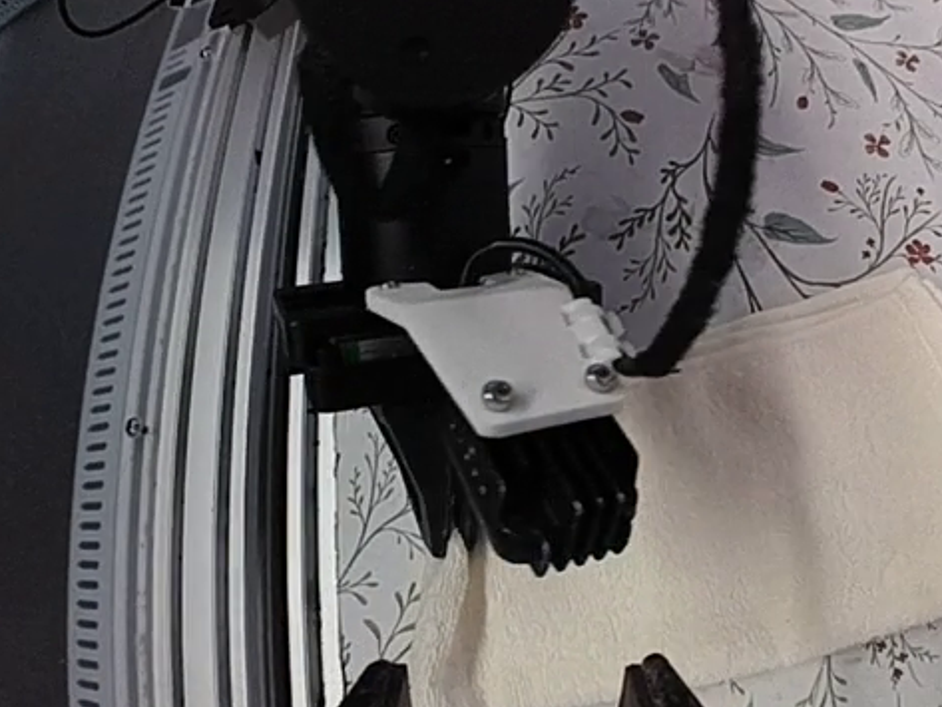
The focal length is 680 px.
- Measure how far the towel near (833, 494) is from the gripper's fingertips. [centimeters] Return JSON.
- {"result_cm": 18}
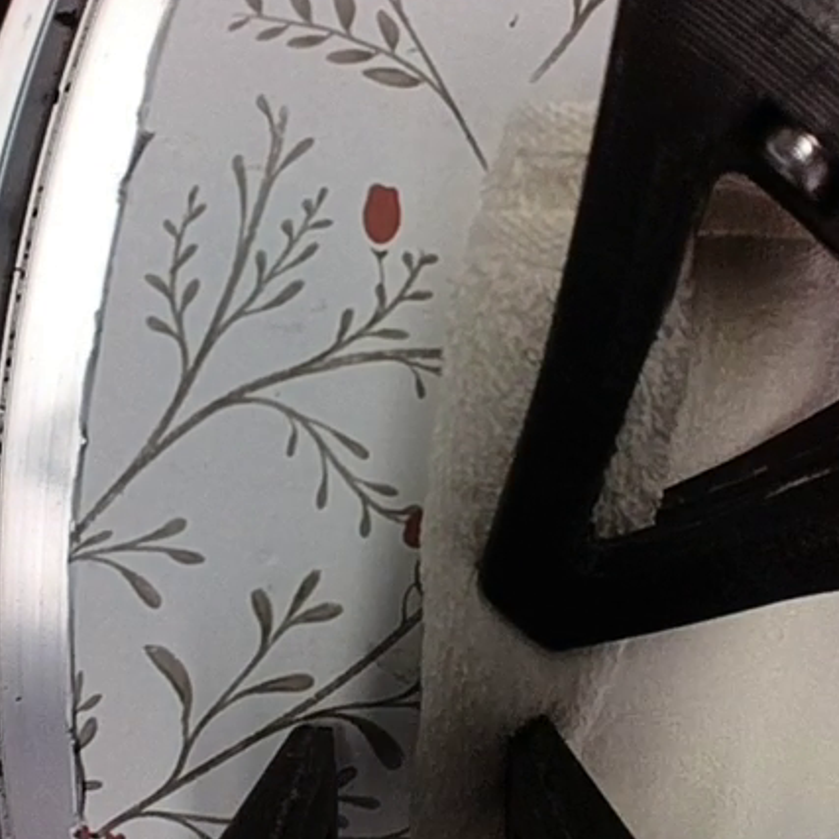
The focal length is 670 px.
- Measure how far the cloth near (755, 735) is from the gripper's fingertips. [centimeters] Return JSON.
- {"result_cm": 7}
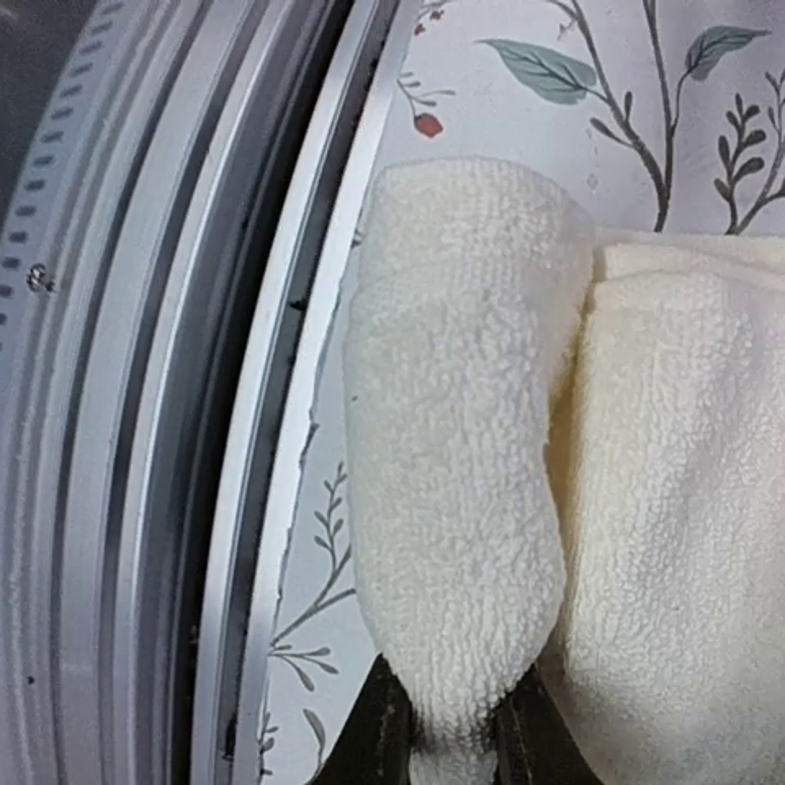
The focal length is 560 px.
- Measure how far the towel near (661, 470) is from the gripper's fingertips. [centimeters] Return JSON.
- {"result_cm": 5}
